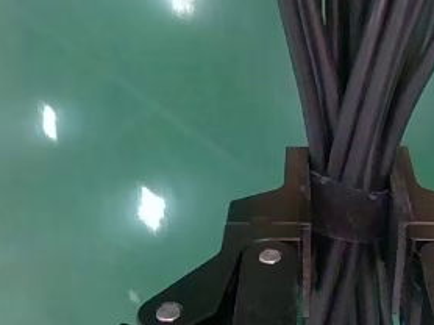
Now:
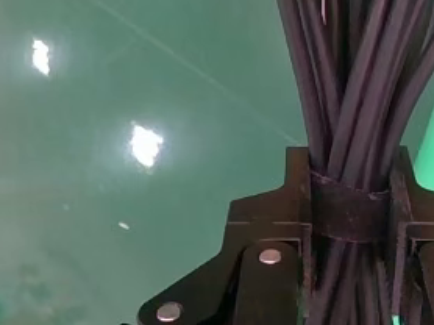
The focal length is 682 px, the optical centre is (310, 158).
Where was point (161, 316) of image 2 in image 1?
on the gripper
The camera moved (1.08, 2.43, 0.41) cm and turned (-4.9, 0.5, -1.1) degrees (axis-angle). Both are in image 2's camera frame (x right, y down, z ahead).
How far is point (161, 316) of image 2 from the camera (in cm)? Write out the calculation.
In image 1: it moves with the camera, so can't triangulate
Depth by eye ≈ 10.7 cm
